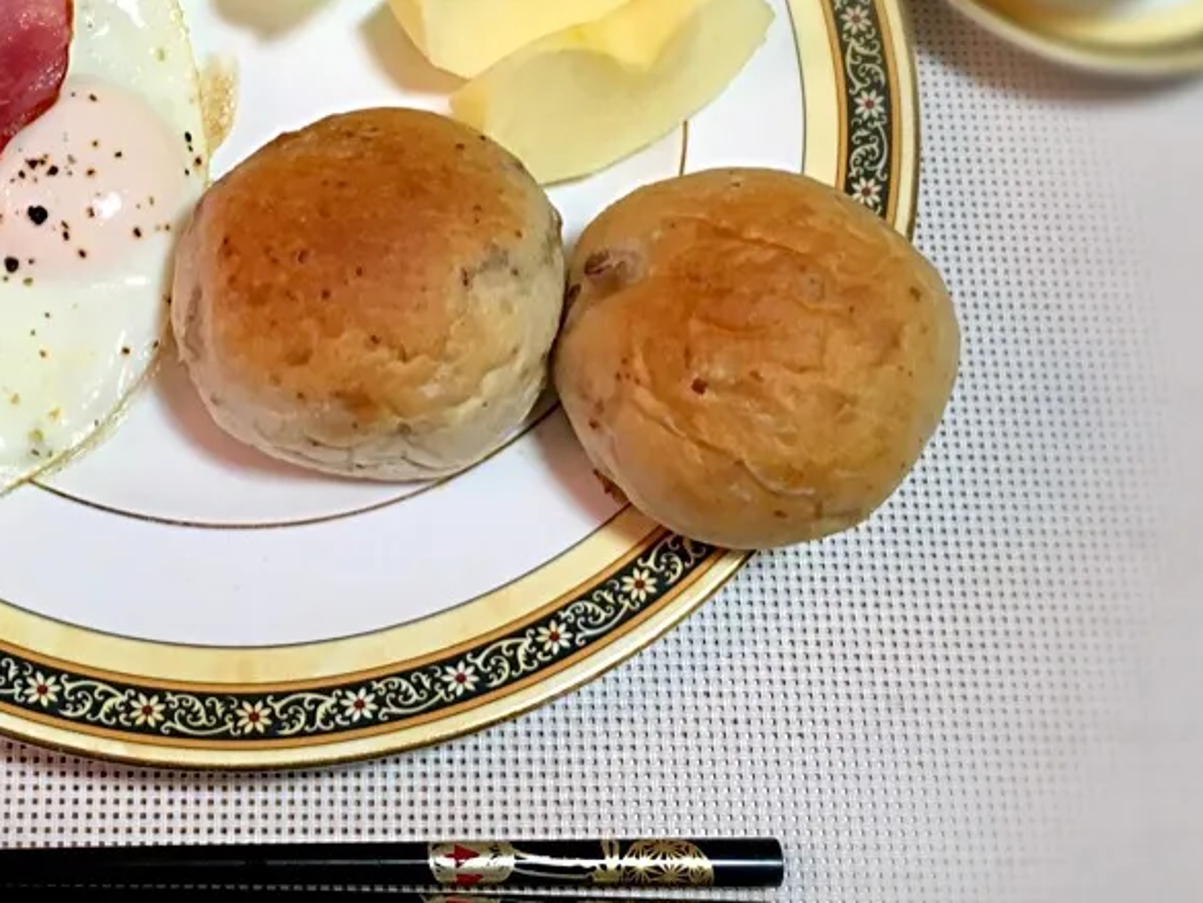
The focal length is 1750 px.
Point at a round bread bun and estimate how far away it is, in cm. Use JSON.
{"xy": [751, 354], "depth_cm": 28.7}
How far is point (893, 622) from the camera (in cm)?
32.7
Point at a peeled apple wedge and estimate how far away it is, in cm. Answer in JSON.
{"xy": [617, 73], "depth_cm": 32.1}
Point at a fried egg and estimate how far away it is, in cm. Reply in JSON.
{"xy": [40, 241], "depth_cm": 32.6}
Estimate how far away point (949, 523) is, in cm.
33.3
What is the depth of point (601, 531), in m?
0.311
